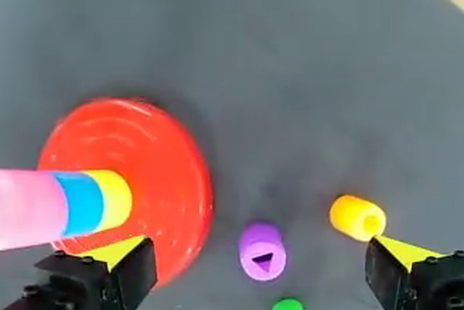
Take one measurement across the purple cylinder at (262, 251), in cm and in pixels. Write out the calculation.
Real size ≈ 3.1 cm
Endpoints: (239, 251), (285, 251)
Apparent size = 285 - 239 = 46 px
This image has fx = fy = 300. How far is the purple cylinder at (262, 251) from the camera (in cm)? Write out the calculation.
Depth = focal length * real size / apparent size = 300 * 3.1 / 46 = 20.2 cm
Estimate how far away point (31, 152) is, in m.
0.232
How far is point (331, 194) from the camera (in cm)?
25.2
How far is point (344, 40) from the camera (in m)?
0.268
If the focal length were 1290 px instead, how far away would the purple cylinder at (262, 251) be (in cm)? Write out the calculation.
Depth = focal length * real size / apparent size = 1290 * 3.1 / 46 = 86.9 cm
